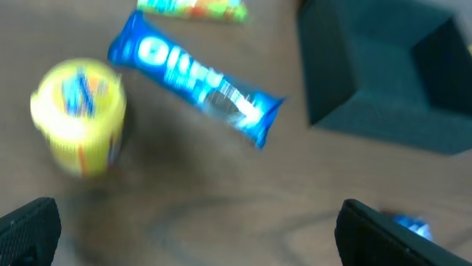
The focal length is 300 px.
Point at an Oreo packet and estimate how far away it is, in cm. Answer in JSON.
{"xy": [142, 50], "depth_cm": 29.0}
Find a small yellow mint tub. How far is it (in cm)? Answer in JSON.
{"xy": [79, 96], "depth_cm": 18.9}
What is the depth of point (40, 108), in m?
0.182
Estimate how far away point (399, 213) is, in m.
0.322
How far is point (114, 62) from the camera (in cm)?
31.2
